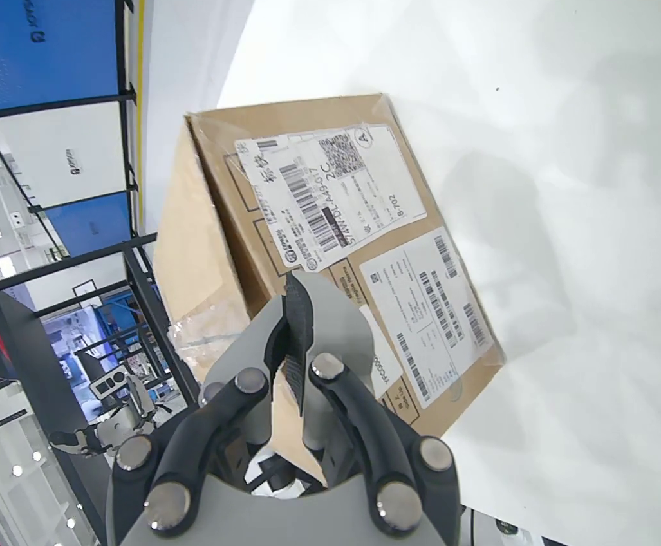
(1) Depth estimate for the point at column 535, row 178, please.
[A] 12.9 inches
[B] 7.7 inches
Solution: B
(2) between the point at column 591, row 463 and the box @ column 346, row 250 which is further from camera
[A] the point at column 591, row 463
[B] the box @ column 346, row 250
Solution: A
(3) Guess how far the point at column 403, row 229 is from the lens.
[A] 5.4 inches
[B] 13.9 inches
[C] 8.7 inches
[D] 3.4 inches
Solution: C
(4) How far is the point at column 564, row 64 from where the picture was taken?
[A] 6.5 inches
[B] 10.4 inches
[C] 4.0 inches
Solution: A
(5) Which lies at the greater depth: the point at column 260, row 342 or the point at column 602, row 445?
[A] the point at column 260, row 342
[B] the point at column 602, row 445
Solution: B
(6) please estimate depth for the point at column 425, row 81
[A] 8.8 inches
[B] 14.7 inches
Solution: A
